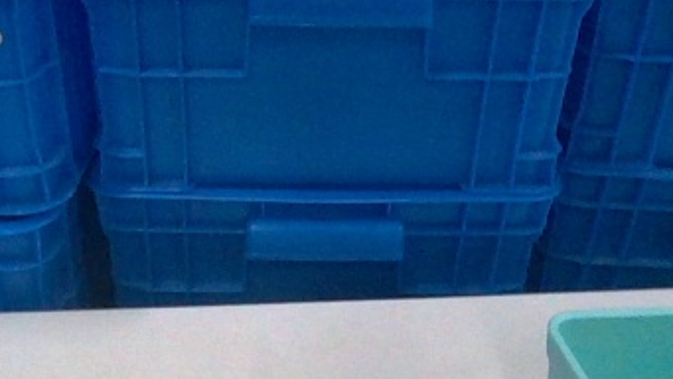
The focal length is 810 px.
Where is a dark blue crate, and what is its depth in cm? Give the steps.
Pixel: (208, 247)
Opposite edges: (110, 245), (529, 251)
Apparent size = sqrt((529 - 110)^2 + (251 - 245)^2) = 419 px
Actual size ≈ 29.0 cm
Distance from the camera = focal length * actual size / apparent size = 810 * 29.0 / 419 = 56.1 cm
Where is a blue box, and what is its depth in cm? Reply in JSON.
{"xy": [620, 362], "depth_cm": 33.4}
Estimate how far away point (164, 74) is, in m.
0.487
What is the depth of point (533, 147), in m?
0.523
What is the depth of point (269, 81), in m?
0.491
